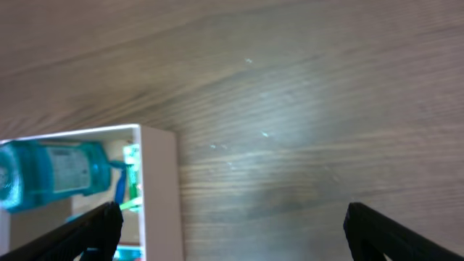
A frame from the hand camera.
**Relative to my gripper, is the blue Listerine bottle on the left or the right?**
Left.

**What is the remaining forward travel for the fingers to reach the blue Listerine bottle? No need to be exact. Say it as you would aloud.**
Fifteen centimetres.

